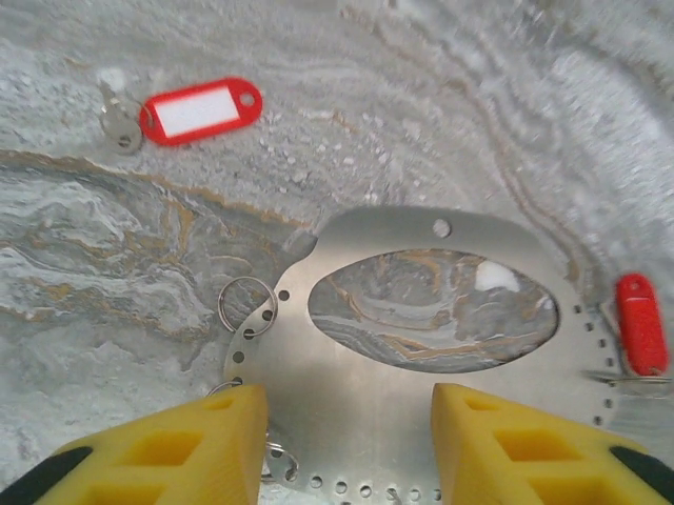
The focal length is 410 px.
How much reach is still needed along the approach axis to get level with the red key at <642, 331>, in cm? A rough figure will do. 9 cm
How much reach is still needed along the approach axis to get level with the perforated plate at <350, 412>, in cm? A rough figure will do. 5 cm
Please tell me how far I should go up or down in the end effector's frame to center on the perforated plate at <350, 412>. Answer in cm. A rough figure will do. 5 cm down
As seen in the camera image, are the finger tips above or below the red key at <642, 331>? below
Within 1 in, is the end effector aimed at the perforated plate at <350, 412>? no
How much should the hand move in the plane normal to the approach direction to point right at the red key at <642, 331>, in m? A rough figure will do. 0.14 m right, 0.04 m down
